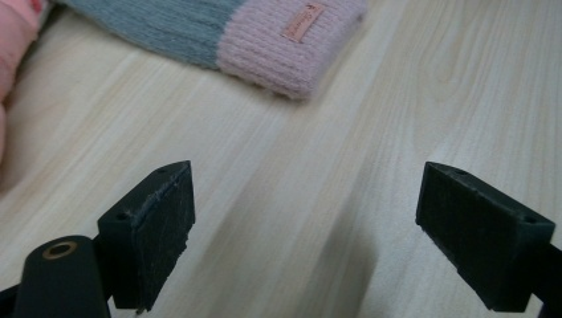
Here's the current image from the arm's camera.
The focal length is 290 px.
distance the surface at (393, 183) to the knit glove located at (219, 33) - 0.116 m.
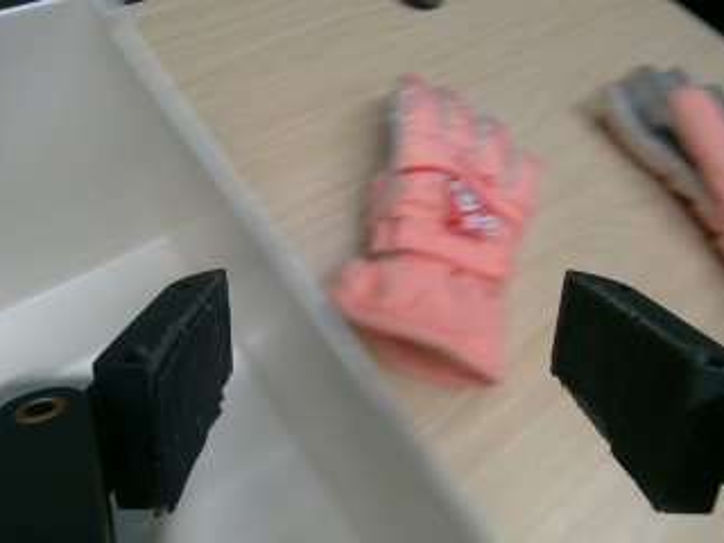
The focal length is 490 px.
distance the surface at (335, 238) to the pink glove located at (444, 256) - 0.080 m.
